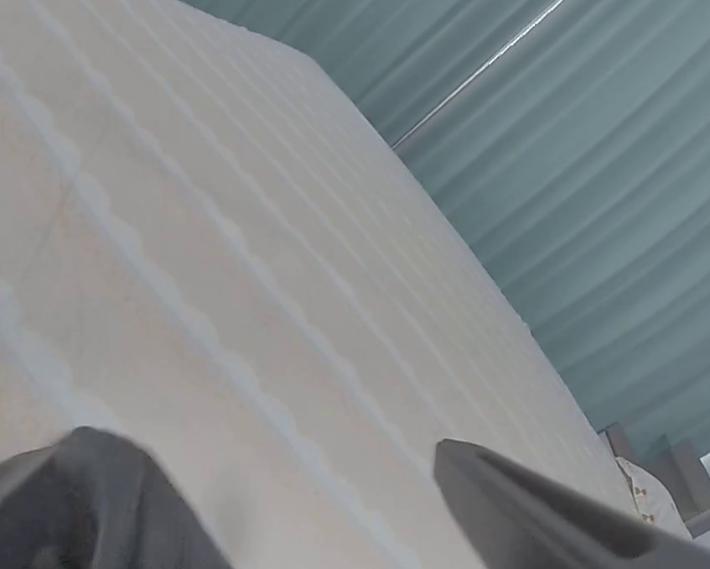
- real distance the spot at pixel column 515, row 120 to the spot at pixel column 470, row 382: 108.1 centimeters
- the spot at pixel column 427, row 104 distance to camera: 133.4 centimeters
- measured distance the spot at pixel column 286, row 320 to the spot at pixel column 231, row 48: 48.0 centimeters
